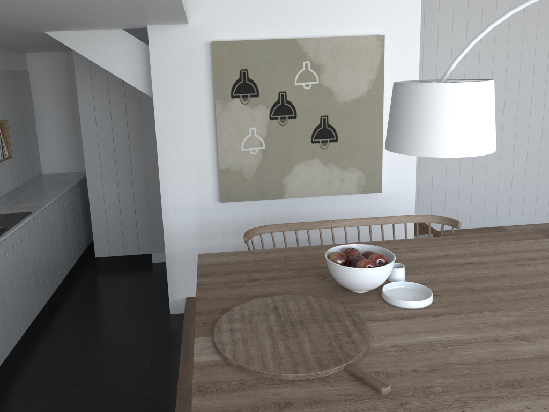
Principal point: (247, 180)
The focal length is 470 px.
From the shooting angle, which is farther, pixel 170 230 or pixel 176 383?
pixel 170 230

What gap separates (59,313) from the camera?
4.03 metres

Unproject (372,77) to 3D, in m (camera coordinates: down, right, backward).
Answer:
(-0.79, 0.95, -3.62)

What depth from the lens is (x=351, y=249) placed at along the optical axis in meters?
2.26

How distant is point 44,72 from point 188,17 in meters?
2.71

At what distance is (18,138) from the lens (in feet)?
16.4

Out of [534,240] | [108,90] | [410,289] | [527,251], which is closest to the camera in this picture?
[410,289]

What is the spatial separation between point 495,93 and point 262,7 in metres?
2.98

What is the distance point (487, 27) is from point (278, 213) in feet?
7.41

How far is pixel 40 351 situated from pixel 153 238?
1.77 m

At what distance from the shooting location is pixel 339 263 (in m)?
2.14

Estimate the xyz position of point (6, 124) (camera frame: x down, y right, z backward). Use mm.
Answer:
(-491, -2122, -4168)

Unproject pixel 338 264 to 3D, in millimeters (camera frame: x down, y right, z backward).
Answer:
(367, 398, -2069)

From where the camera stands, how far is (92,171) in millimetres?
4834

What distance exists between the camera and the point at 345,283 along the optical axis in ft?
6.88

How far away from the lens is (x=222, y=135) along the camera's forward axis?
361cm

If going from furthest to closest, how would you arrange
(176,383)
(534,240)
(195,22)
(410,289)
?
(195,22) → (176,383) → (534,240) → (410,289)

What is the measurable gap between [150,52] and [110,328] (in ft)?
7.06

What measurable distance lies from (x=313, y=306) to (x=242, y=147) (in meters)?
1.84

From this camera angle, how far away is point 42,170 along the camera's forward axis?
18.5ft

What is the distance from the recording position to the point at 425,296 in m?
2.09

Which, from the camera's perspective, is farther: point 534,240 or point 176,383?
point 176,383

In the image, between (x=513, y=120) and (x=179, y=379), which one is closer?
(x=179, y=379)
